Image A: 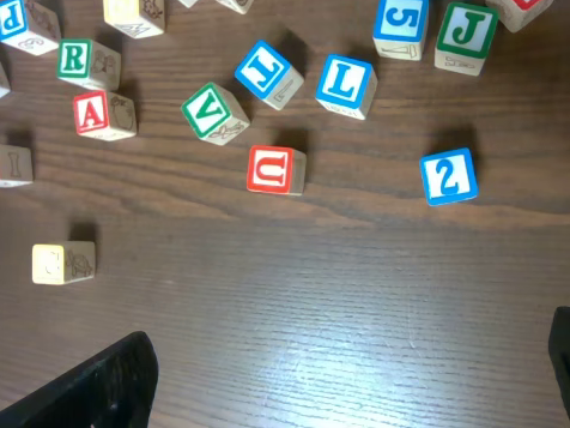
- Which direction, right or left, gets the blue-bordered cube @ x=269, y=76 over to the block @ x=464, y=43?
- Right
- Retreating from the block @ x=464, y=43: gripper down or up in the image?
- Down
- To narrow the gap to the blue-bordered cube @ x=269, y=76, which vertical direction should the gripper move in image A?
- Up
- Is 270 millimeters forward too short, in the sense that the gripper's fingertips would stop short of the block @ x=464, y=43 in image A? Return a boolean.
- False
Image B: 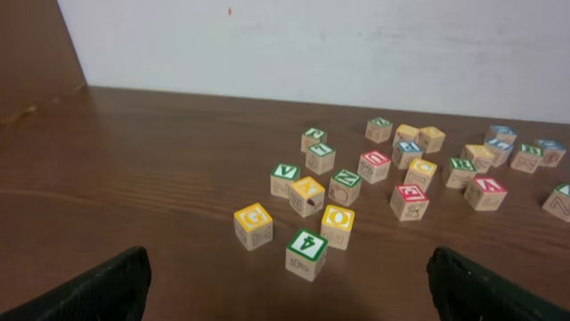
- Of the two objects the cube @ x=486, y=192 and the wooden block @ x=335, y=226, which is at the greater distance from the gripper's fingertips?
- The cube
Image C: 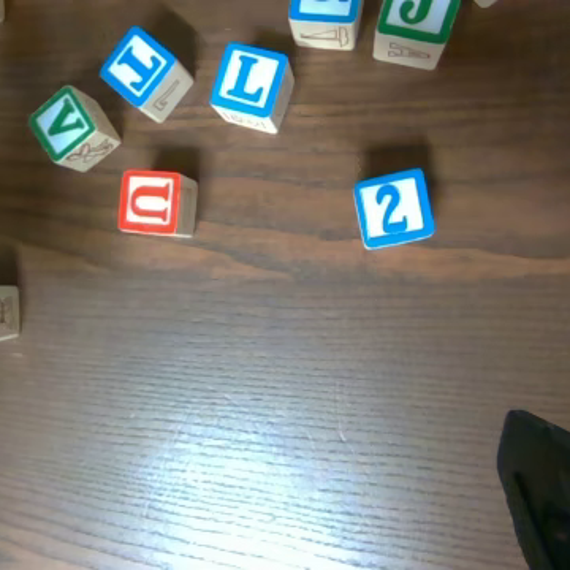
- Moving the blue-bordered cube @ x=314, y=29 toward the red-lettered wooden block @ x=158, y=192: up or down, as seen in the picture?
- Down
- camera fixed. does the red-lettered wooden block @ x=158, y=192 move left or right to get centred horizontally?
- Right
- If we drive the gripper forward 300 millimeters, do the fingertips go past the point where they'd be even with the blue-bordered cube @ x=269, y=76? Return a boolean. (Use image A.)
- True
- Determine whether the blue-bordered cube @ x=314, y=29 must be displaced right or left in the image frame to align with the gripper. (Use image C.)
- Left
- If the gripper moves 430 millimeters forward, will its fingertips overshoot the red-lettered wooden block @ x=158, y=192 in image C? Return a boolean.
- True
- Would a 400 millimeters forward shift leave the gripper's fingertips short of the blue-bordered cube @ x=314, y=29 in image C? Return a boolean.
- False
